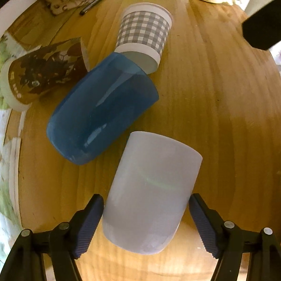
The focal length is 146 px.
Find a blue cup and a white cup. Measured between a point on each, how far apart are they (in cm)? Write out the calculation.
Blue cup: pixel (102, 113), depth ≈ 11.0 cm
White cup: pixel (151, 196), depth ≈ 9.3 cm
Offset in the image plane ≈ 7.2 cm
Depth offset = 11.0 - 9.3 = 1.7 cm
Total distance = √(offset in the image plane² + depth offset²) = √(7.2² + 1.7²) = 7.4 cm
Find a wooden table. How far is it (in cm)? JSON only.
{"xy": [227, 118], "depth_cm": 15.4}
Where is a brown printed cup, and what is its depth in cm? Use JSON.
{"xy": [43, 73], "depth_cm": 11.7}
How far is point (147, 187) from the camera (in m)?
0.094
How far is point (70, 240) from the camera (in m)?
0.062
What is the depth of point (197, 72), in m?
0.159
